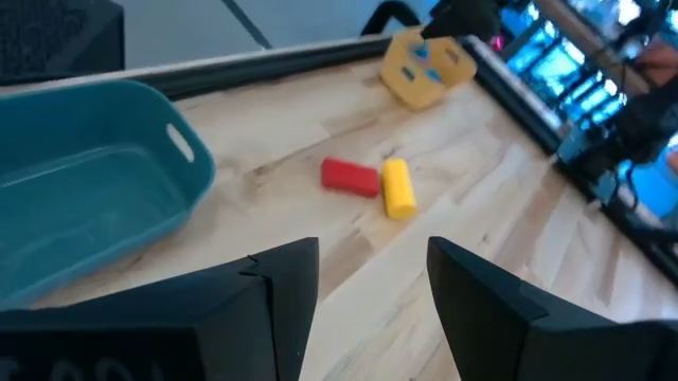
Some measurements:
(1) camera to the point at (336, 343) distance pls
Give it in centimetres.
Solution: Approximately 26.7 centimetres.
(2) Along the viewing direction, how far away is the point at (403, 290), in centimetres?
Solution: Approximately 32.2 centimetres.
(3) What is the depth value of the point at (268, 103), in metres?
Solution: Approximately 0.371 metres.
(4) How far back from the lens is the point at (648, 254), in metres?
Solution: Approximately 0.600 metres.
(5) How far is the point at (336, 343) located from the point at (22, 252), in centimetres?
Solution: Approximately 21.4 centimetres.
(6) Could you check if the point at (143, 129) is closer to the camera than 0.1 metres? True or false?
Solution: False.
